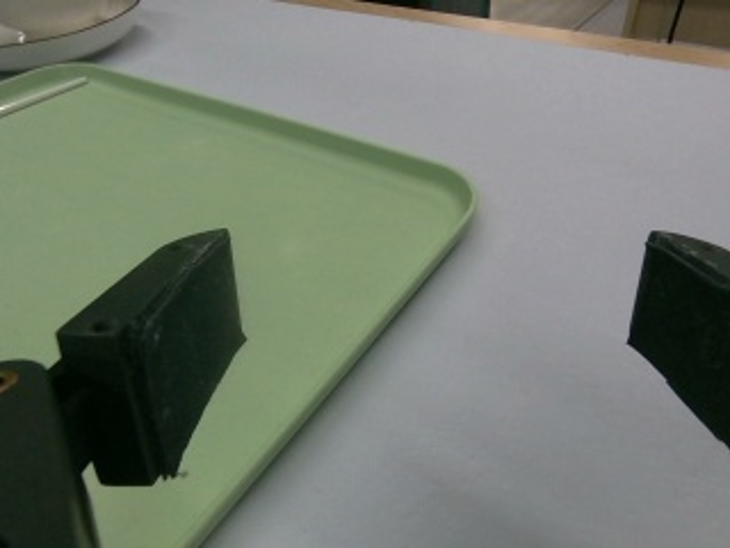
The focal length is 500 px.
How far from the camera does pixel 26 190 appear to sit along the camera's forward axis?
296 millimetres

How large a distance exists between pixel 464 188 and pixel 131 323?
192mm

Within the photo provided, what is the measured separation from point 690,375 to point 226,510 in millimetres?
127

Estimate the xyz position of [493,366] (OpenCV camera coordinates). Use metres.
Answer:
(0.048, 0.034, 0.181)

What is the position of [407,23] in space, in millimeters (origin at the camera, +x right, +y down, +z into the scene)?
(40, -231, 455)

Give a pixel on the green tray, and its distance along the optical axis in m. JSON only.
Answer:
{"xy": [407, 181], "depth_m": 0.258}

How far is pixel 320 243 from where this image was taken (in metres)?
0.234

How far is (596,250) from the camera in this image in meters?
0.219

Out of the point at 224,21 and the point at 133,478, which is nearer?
the point at 133,478

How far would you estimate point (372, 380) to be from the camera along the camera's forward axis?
0.184 meters

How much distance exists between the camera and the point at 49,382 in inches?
2.78

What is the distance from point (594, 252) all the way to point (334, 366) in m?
0.131

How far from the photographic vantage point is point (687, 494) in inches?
5.48

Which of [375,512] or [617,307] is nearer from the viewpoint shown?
[375,512]

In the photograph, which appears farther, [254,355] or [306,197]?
[306,197]

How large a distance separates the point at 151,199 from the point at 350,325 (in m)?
0.146

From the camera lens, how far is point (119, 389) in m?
0.071

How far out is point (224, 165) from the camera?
0.293 metres
